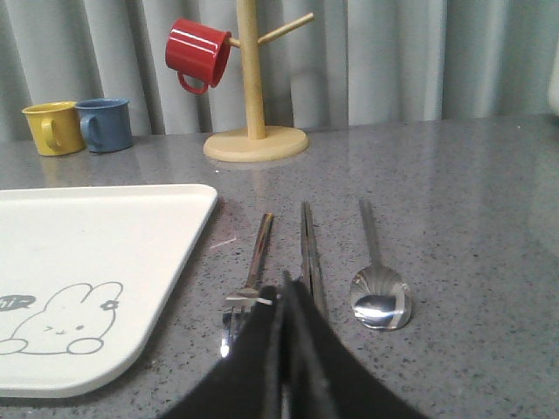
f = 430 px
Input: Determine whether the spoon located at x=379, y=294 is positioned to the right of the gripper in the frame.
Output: Yep.
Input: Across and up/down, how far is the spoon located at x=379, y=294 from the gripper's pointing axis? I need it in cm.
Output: 6.1 cm right; 8.0 cm down.
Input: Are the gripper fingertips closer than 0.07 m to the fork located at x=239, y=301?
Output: Nope.
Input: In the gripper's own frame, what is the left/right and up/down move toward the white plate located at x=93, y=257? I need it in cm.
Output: 14.9 cm left; 9.3 cm down.
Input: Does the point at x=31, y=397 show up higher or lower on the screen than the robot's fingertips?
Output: Lower.
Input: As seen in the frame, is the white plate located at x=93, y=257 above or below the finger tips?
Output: Above.
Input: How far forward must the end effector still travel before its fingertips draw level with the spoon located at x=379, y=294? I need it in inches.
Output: 5.3 in.
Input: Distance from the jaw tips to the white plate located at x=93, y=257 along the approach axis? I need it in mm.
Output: 206 mm.
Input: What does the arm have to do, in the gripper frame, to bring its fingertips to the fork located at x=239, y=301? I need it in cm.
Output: 2.8 cm left; 8.8 cm down; 13.8 cm forward.
